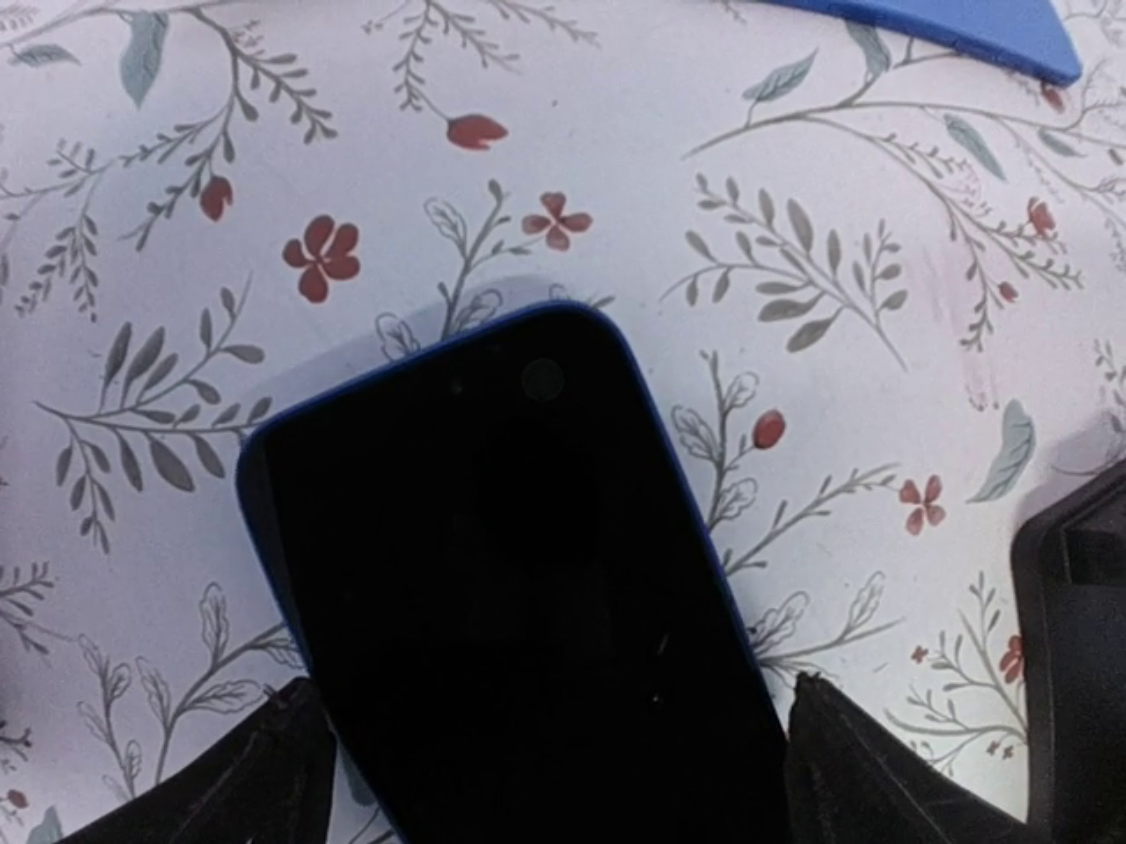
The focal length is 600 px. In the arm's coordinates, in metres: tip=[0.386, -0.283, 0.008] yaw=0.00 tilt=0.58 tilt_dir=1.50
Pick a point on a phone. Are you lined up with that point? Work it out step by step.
Phone: pixel (479, 531)
Where the gripper would land: (559, 713)
Error right in the picture ≈ -0.013 m
Error up in the picture ≈ 0.032 m
Picture right, in the arm's axes = (cos(yaw), sin(yaw)) = (cos(0.00), sin(0.00)) = (1.000, 0.000)
Picture up, in the arm's axes = (-sin(yaw), cos(yaw)) = (0.000, 1.000)
Move = error right × picture right + error up × picture up = -0.013 × (1.000, 0.000) + 0.032 × (0.000, 1.000) = (-0.013, 0.032) m
Goal = tip + move = (0.386, -0.283) + (-0.013, 0.032) = (0.373, -0.251) m
Distance to move = √((-0.013)² + 0.032²) = 0.035 m
Lined up (within 0.02 m)? 0.035 ≥ 0.02, so no
